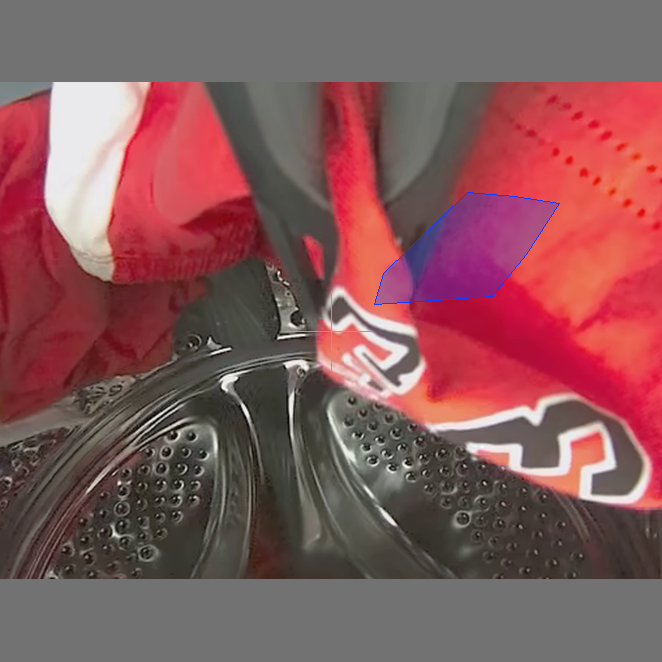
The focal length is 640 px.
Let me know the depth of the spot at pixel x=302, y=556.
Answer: 456 millimetres.
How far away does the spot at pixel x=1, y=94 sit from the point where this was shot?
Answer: 230 millimetres.
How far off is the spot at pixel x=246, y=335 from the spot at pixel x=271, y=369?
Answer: 39 millimetres.
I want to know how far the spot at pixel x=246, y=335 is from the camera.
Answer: 531 millimetres.
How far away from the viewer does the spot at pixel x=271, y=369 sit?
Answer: 550 millimetres.
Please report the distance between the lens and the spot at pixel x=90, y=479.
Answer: 494 millimetres.
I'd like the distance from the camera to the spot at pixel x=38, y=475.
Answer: 480 millimetres.
